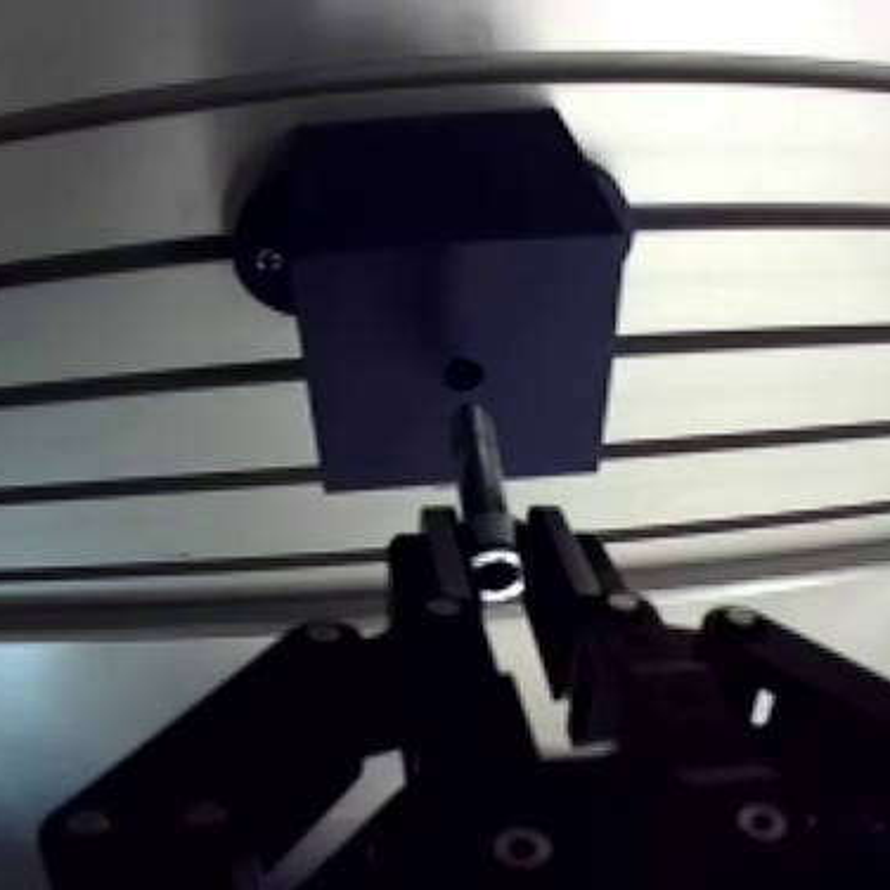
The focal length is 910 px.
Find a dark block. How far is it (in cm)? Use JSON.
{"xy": [455, 221], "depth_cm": 19.6}
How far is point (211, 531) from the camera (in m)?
0.36
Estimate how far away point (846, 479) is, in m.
0.34
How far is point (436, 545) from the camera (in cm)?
16.1
